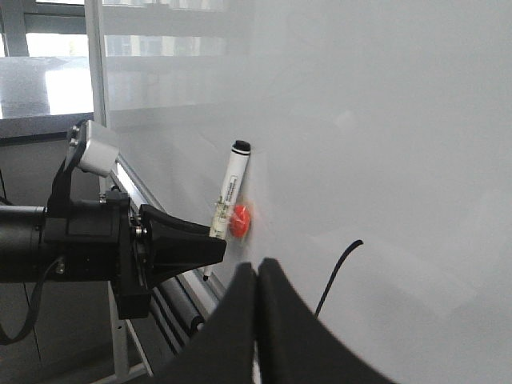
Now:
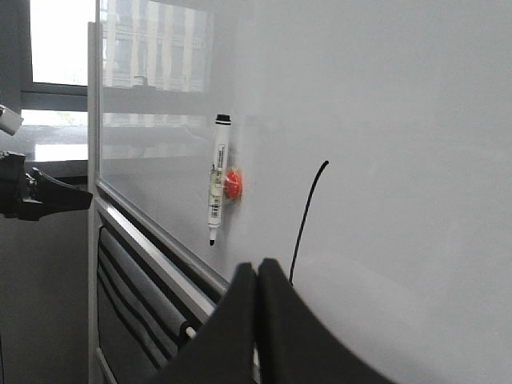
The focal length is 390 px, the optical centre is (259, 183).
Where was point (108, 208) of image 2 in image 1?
[119, 175]
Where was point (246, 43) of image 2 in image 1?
[263, 53]
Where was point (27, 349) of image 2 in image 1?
[49, 293]
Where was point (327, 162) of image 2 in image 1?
[356, 245]
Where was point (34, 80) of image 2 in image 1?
[37, 1]
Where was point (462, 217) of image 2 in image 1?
out of view
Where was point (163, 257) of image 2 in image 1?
hidden
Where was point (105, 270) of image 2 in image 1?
hidden
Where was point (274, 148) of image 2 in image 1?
[292, 197]
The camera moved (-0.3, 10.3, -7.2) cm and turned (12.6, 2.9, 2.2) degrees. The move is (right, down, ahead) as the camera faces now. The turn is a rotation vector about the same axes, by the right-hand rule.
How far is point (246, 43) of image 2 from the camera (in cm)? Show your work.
Same point in image 1: (263, 53)
Lens distortion: small
With the camera's turn undone = (263, 53) rotated by (-12.6, -2.9, -2.2) degrees = (240, 143)
Disparity in y = 143 − 43 = 100 px
Pixels from centre = 143 − 183 = -40 px
Depth = (focal length × move down − pixels from centre × move ahead) / disparity = (390 × 10.3 − (-40) × (-7.2)) / 100 = (4017 − 288) / 100 = 3729 / 100 = 37.3 cm
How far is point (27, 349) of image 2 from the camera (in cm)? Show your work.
Same point in image 1: (49, 293)
Lens distortion: small
With the camera's turn undone = (49, 293) rotated by (-12.6, -2.9, -2.2) degrees = (7, 409)
Disparity in y = 409 − 349 = 60 px
Pixels from centre = 409 − 183 = 226 px
Depth = (focal length × move down − pixels from centre × move ahead) / disparity = (390 × 10.3 − 226 × (-7.2)) / 60 = (4017 − (-1627.2)) / 60 = 5644.2 / 60 = 94.1 cm
